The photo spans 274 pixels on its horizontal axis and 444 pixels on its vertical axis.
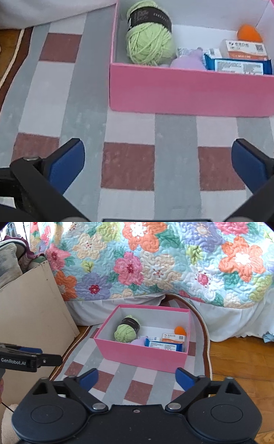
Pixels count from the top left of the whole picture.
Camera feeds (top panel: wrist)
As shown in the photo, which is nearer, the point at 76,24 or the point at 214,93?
the point at 214,93

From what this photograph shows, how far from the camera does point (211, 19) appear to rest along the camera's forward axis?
1.687 ft

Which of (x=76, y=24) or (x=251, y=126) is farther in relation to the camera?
(x=76, y=24)

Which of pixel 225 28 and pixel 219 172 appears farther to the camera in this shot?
pixel 225 28

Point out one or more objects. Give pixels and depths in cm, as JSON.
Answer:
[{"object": "pink box", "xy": [206, 90], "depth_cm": 37.1}, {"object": "green yarn ball", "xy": [149, 33], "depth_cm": 41.4}, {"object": "checked rug", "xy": [130, 165], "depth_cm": 38.5}, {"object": "white-and-orange carton", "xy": [245, 48], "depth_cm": 47.0}]

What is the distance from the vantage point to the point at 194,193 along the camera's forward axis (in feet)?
1.216

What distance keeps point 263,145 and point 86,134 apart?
0.275 m

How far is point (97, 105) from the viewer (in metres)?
0.427

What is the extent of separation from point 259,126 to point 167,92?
0.179 metres

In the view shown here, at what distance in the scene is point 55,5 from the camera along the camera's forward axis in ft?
1.559

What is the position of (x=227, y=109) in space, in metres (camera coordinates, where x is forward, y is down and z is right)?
(0.415, -0.001, 0.136)

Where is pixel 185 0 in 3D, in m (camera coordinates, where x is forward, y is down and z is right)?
(0.475, -0.198, 0.087)

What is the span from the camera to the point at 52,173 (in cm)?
11.2

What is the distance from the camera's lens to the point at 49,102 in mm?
422

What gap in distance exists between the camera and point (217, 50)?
47.5 cm

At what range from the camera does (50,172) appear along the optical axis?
0.364ft

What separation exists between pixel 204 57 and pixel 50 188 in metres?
0.390

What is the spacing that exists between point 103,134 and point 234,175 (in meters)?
0.198
